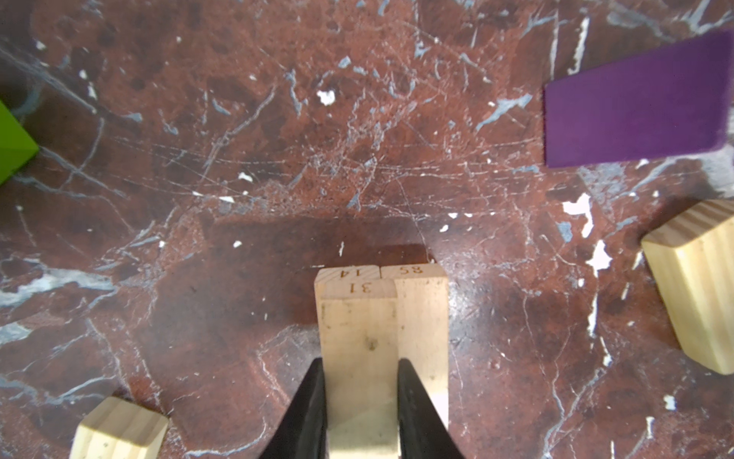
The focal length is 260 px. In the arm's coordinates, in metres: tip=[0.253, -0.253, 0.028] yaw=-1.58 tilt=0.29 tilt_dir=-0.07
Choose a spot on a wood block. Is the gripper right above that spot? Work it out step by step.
Wood block: at (421, 281)
Going straight down, the gripper lands at: (363, 377)
Error right in the image ≈ 0.022 m
Error up in the image ≈ 0.032 m
Image right, in the arm's axes = (cos(yaw), sin(yaw)) = (cos(-1.58), sin(-1.58)) = (-0.009, -1.000)
Image up, in the arm's axes = (-sin(yaw), cos(yaw)) = (1.000, -0.009)
Move = error right × image right + error up × image up = 0.022 × (-0.009, -1.000) + 0.032 × (1.000, -0.009) = (0.032, -0.022) m
Goal = tip + move = (0.253, -0.253) + (0.032, -0.022) = (0.285, -0.275) m
Distance to move = √(0.032² + (-0.022)²) = 0.039 m
Lined up (within 0.02 m)? 0.039 ≥ 0.02, so no
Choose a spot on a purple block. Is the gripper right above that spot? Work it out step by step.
Purple block: at (646, 106)
Going straight down, the gripper lands at: (363, 377)
Error right in the image ≈ 0.086 m
Error up in the image ≈ 0.087 m
Image right, in the arm's axes = (cos(yaw), sin(yaw)) = (cos(-1.58), sin(-1.58)) = (-0.009, -1.000)
Image up, in the arm's axes = (-sin(yaw), cos(yaw)) = (1.000, -0.009)
Move = error right × image right + error up × image up = 0.086 × (-0.009, -1.000) + 0.087 × (1.000, -0.009) = (0.086, -0.087) m
Goal = tip + move = (0.253, -0.253) + (0.086, -0.087) = (0.339, -0.340) m
Distance to move = √(0.086² + (-0.087)²) = 0.122 m
Lined up (within 0.02 m)? 0.122 ≥ 0.02, so no
